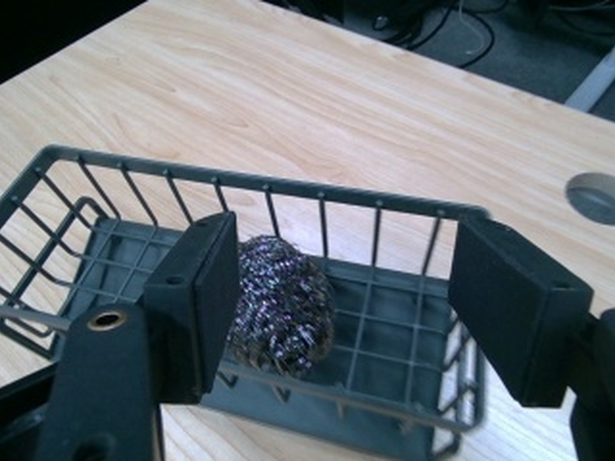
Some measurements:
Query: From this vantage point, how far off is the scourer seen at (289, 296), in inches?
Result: 7
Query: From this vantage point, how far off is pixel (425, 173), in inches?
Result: 13
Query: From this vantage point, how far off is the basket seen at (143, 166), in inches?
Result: 8
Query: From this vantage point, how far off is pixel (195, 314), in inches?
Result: 3
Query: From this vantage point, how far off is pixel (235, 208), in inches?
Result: 13
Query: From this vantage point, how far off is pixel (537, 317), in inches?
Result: 3
